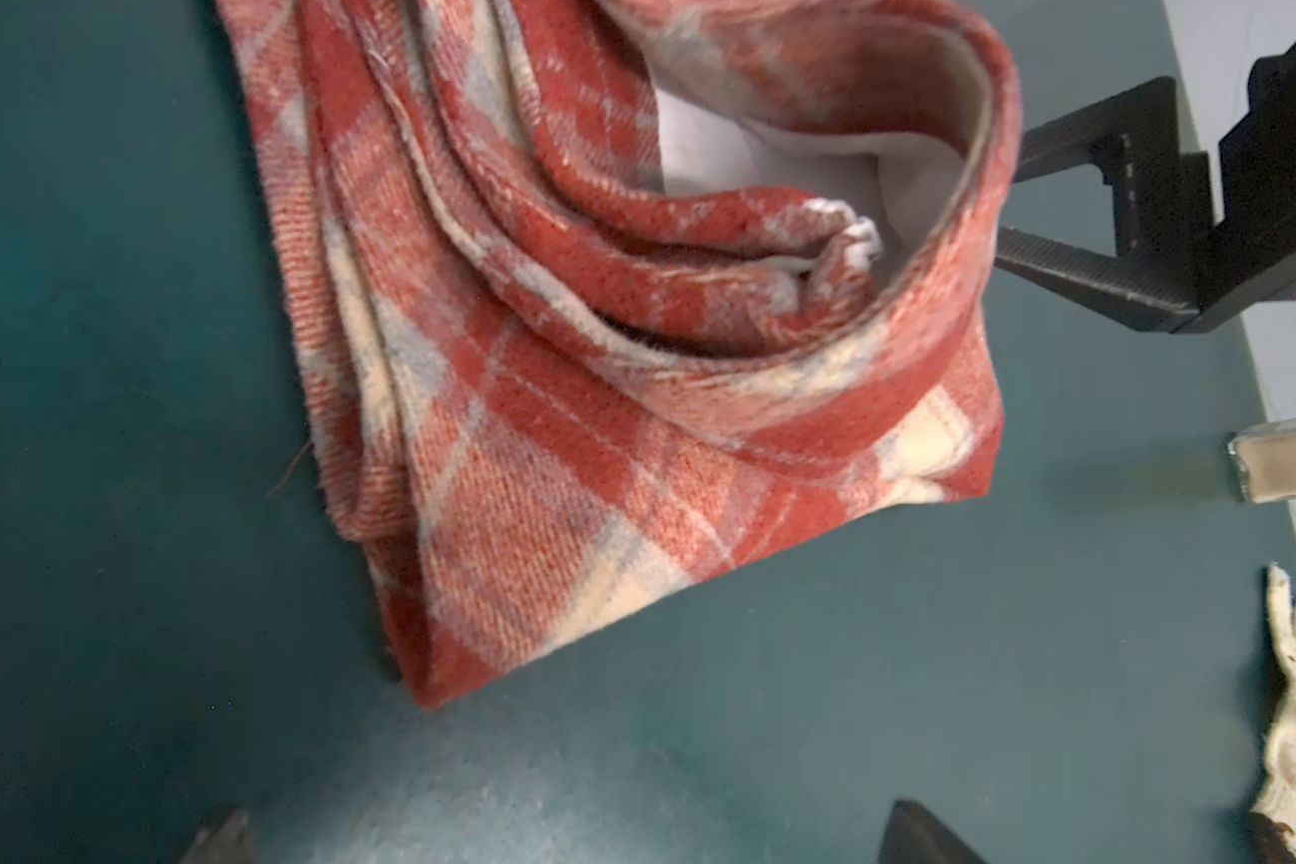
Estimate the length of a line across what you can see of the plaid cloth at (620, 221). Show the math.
Actual size ≈ 14.2 cm
Edges: (286, 300), (1019, 128)
Size in the image = sqrt((1019 - 286)^2 + (300 - 128)^2) = 753 px
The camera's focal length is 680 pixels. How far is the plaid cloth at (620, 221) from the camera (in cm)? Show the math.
Distance from the camera = focal length * actual size / size in the image = 680 * 14.2 / 753 = 12.8 cm
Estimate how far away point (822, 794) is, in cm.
20.7
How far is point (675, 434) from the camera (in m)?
0.141
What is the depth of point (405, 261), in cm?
14.7
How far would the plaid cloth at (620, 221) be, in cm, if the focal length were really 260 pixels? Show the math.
Distance from the camera = focal length * actual size / size in the image = 260 * 14.2 / 753 = 4.9 cm
